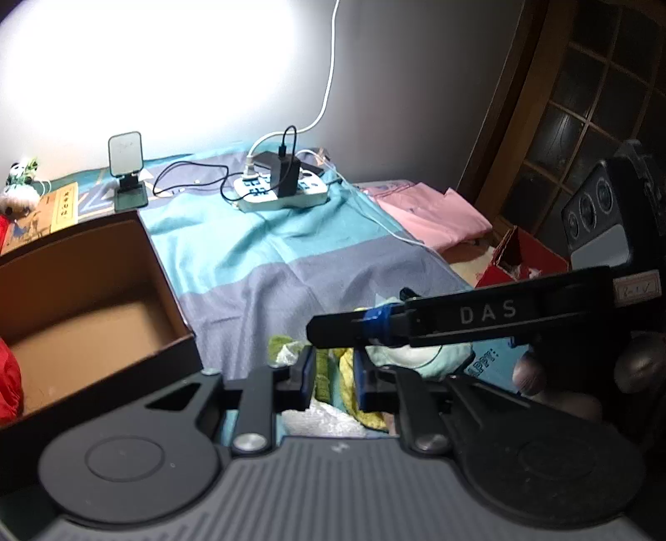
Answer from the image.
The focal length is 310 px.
3D dist pixel 163,40 to the open brown cardboard box at pixel 157,266 = 0.534 m
pixel 384,379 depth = 0.098 m
pixel 280,26 distance to camera = 0.536 m
